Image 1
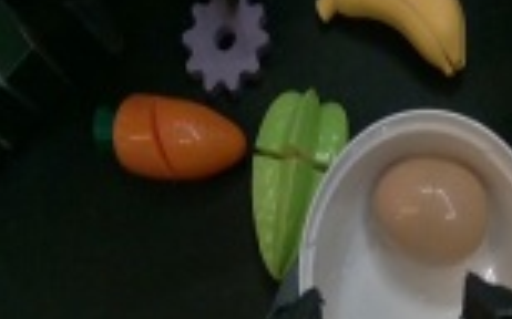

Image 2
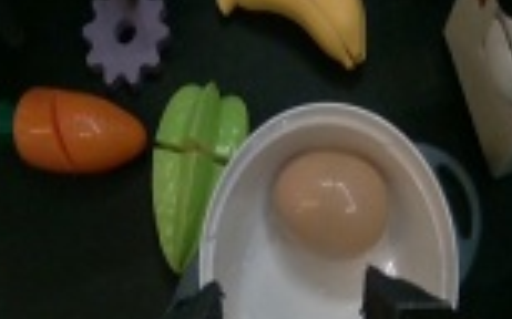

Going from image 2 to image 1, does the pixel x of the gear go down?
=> no
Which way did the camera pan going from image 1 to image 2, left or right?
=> right
